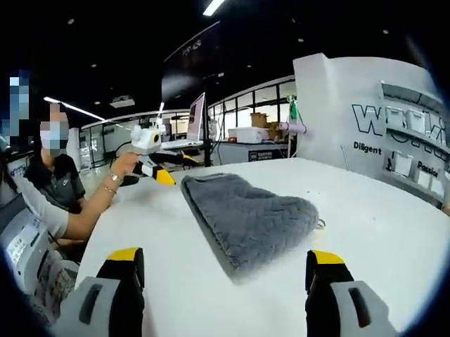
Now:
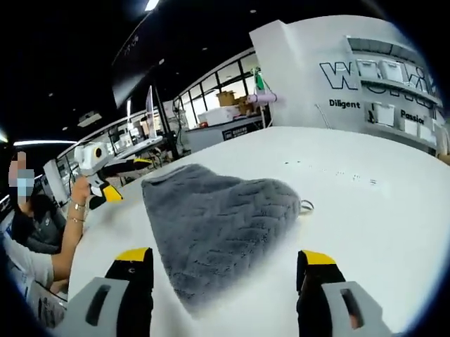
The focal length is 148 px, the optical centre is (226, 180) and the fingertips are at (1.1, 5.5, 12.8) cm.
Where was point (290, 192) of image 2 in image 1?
[314, 209]
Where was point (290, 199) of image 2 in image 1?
[313, 213]
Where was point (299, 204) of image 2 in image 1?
[317, 220]
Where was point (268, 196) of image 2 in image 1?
[299, 208]
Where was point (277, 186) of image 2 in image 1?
[306, 203]
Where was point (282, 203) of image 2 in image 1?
[308, 214]
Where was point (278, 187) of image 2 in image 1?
[306, 204]
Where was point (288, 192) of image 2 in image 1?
[313, 208]
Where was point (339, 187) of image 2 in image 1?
[347, 217]
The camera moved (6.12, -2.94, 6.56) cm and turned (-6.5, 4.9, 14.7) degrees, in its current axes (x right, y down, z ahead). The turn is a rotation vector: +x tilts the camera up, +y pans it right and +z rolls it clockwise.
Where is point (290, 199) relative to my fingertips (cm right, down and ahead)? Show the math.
In image 1: (313, 213)
Lens distortion: large, but it has little effect on this depth
Corrected for the turn = (313, 213) rotated by (6.5, -4.9, -14.7) degrees = (299, 175)
Shift in y = 175 - 199 = -24 px
Pixels from centre = 175 - 180 = -5 px
Depth = (focal length × move down - pixels from centre × move ahead) / shift = (148 × (-2.94) - (-5) × 6.56) / (-24) = (-435.12 - (-32.8)) / (-24) = -402.32 / (-24) = 16.8 cm
Right of the camera ≈ 7.8 cm
Down from the camera ≈ 2.2 cm
Offset = (right, down, depth) - fingertips = (7.8, 2.2, 16.8) - (1.1, 5.5, 12.8) = (6.7, -3.3, 4.0) cm
Between the fingers? no
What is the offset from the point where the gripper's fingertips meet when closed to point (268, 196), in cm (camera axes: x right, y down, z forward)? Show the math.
In image 1: (299, 208)
Lens distortion: small
Corrected for the turn = (299, 208) rotated by (6.5, -4.9, -14.7) degrees = (286, 173)
Shift in y = 173 - 196 = -23 px
Pixels from centre = 173 - 180 = -7 px
Depth = (focal length × move down - pixels from centre × move ahead) / shift = (148 × (-2.94) - (-7) × 6.56) / (-23) = (-435.12 - (-45.92)) / (-23) = -389.2 / (-23) = 16.9 cm
Right of the camera ≈ 5.0 cm
Down from the camera ≈ 1.8 cm
Offset = (right, down, depth) - fingertips = (5.0, 1.8, 16.9) - (1.1, 5.5, 12.8) = (3.9, -3.7, 4.1) cm
Between the fingers? no
